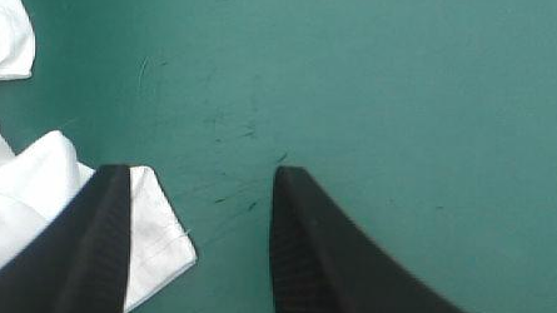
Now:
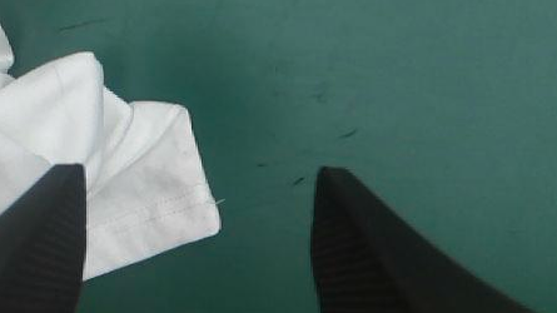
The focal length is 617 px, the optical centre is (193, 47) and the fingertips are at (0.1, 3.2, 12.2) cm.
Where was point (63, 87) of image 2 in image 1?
[41, 159]
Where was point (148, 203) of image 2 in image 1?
[136, 251]
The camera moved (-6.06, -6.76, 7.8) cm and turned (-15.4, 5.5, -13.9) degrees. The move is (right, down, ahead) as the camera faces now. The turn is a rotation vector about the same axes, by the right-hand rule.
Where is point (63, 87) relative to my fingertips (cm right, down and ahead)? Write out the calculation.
In image 1: (41, 159)
Lens distortion: small
With the camera's turn undone = (41, 159) rotated by (15.4, -5.5, 13.9) degrees = (-25, -54)
Parallax in y = -54 - 87 = -141 px
Pixels from centre = -54 - 47 = -101 px
Depth = (focal length * move down - pixels from centre * move ahead) / parallax = (617 * (-6.76) - (-101) * 7.8) / (-141) = (-4170.92 - (-787.8)) / (-141) = -3383.12 / (-141) = 24.0 cm
Right of the camera = (x - centre x) * depth / focal length = (63 - 193) * 24.0 / 617 = -5.1 cm
Down from the camera = (y - centre y) * depth / focal length = (87 - 47) * 24.0 / 617 = 1.6 cm
From the fingertips = (right, down, depth) - fingertips = (-5.1, 1.6, 24.0) - (0.1, 3.2, 12.2) = (-5.2, -1.6, 11.8) cm
Between the fingers? no
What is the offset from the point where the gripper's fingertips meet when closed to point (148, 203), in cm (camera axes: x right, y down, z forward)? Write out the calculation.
In image 1: (136, 251)
Lens distortion: small
With the camera's turn undone = (136, 251) rotated by (15.4, -5.5, 13.9) degrees = (53, 56)
Parallax in y = 56 - 203 = -147 px
Pixels from centre = 56 - 47 = 9 px
Depth = (focal length * move down - pixels from centre * move ahead) / parallax = (617 * (-6.76) - 9 * 7.8) / (-147) = (-4170.92 - 70.2) / (-147) = -4241.12 / (-147) = 28.9 cm
Right of the camera = (x - centre x) * depth / focal length = (148 - 193) * 28.9 / 617 = -2.1 cm
Down from the camera = (y - centre y) * depth / focal length = (203 - 47) * 28.9 / 617 = 7.3 cm
From the fingertips = (right, down, depth) - fingertips = (-2.1, 7.3, 28.9) - (0.1, 3.2, 12.2) = (-2.2, 4.1, 16.7) cm
Between the fingers? no
